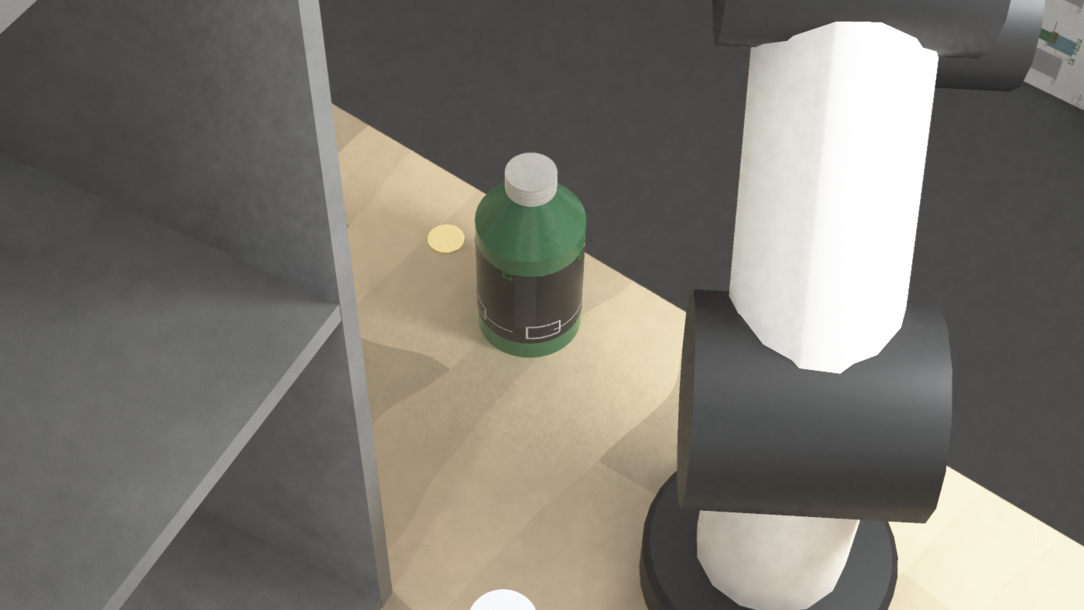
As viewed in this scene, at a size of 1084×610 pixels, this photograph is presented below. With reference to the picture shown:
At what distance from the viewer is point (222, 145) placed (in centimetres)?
64.6

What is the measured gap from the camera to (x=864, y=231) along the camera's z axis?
71.5 cm

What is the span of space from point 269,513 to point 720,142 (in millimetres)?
1268

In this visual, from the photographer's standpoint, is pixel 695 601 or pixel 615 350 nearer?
pixel 695 601

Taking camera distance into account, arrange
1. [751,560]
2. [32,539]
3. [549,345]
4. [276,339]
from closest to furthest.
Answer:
[32,539], [276,339], [751,560], [549,345]

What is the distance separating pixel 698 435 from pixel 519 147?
4.391 ft

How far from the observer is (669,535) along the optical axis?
90.0cm

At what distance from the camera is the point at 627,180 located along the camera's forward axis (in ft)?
6.615

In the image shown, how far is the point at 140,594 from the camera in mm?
900

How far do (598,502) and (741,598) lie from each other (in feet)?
0.392

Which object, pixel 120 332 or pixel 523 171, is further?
pixel 523 171

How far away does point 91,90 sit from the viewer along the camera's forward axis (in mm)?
664

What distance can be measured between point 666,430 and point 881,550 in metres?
0.154

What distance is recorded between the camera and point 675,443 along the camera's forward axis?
97.8 cm

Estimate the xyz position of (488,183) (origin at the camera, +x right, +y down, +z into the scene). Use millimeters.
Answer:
(-66, -150, 2010)

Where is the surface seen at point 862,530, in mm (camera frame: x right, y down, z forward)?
(178, 125, 903)

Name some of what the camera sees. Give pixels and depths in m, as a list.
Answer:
- bottle [529, 260]: 0.942 m

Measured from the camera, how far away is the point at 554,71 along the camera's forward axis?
2.133 metres
